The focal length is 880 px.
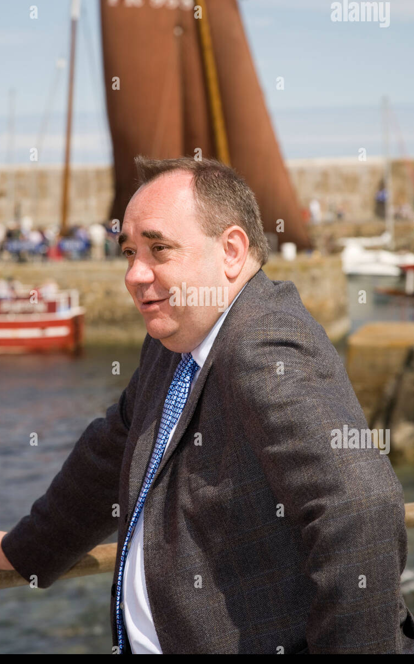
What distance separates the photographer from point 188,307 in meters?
1.59

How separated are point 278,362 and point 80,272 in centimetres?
2361

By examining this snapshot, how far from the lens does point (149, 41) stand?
24404 mm

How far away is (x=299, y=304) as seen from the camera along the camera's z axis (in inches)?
61.9

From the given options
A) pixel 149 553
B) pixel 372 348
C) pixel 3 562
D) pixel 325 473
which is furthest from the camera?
pixel 372 348

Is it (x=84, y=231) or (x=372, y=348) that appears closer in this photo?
(x=372, y=348)

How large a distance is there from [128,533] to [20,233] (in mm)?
27927

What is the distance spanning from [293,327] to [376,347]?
11.2 m

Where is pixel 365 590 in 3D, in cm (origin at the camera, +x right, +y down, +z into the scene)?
(24, 39, 132)

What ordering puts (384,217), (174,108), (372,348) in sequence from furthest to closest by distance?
(384,217) → (174,108) → (372,348)

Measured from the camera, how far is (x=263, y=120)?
82.4 feet

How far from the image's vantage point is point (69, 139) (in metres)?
30.2

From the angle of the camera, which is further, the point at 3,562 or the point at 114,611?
the point at 3,562

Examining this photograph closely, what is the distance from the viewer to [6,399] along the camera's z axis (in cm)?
1868

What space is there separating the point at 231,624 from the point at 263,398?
416 mm

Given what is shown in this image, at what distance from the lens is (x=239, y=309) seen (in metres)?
1.55

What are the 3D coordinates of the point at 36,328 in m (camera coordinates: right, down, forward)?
(-4.38, -0.10, 22.66)

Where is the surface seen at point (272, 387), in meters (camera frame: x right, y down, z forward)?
(0.10, 0.09, 1.38)

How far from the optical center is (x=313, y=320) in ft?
4.97

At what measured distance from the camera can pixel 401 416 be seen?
12194mm

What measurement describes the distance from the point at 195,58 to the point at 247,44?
1739mm

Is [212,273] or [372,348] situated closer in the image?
[212,273]

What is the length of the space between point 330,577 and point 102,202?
176 feet
